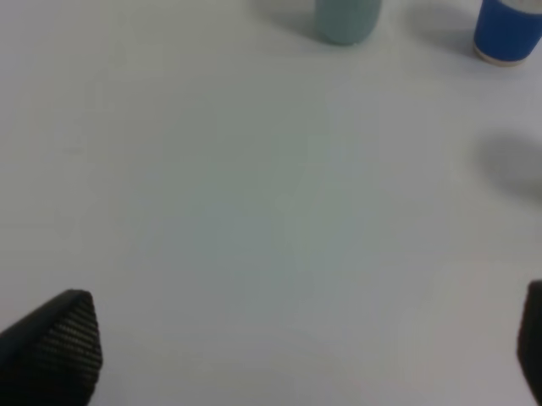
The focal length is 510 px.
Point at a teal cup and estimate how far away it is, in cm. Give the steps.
Pixel: (345, 20)
Opposite edges: (313, 22), (376, 22)
Span in the image = 376 − 313 = 63 px
Actual span ≈ 5.5 cm
Distance = focal length × actual span ÷ span in the image = 510 × 5.5 ÷ 63 = 44.5 cm
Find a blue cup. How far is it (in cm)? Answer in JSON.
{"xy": [506, 33], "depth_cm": 41.4}
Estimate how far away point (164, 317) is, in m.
0.304
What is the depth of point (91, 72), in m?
0.453
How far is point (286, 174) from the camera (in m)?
0.377
